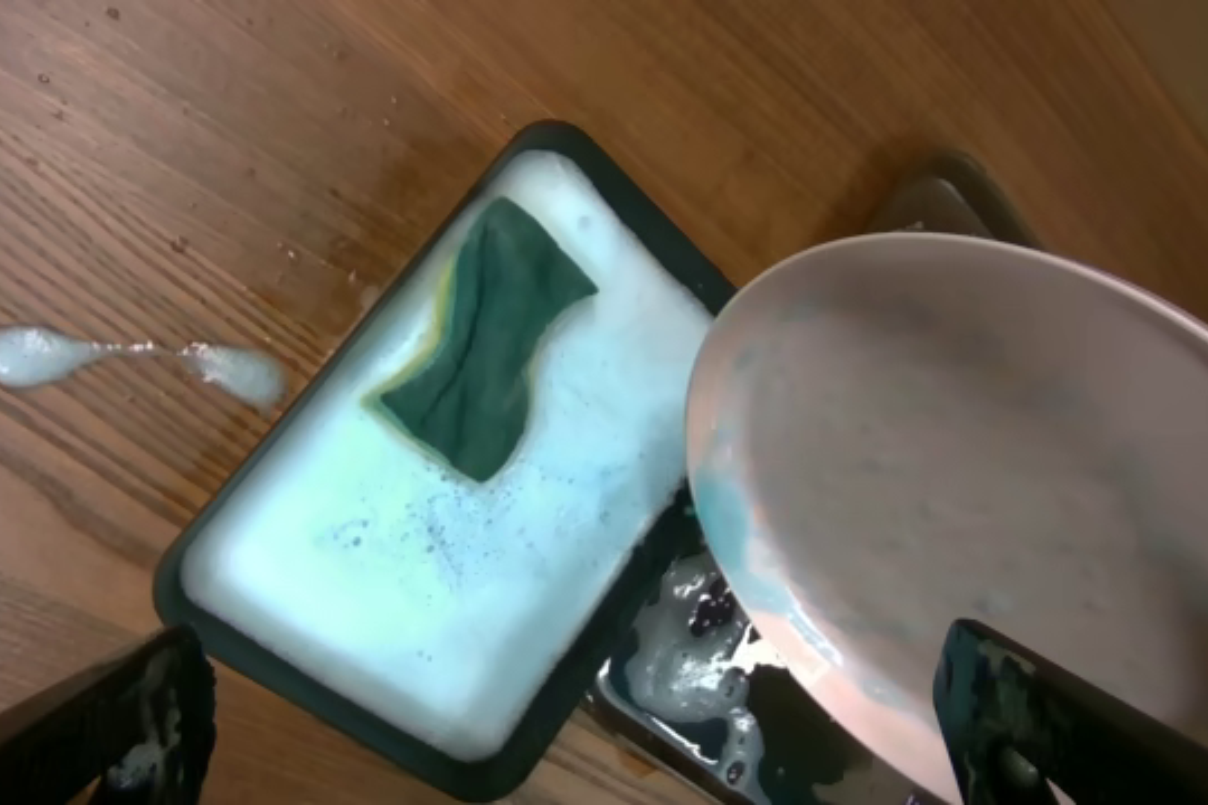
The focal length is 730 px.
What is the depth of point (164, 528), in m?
0.306
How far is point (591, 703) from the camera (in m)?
0.380
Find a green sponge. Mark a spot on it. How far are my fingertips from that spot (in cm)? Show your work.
Where the fingertips would meet: pixel (569, 661), depth ~ 9.5 cm
Green sponge: pixel (453, 399), depth ~ 34.0 cm
Ahead = object depth - fingertip depth = 34.0 - 9.5 = 24.5 cm
Right of the fingertips ~ -5.7 cm
Down from the fingertips ~ -3.6 cm
Distance = sqrt(ahead**2 + right**2 + down**2) = sqrt(24.5**2 + (-5.7)**2 + (-3.6)**2) = 25.4 cm
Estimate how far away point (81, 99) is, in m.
0.290
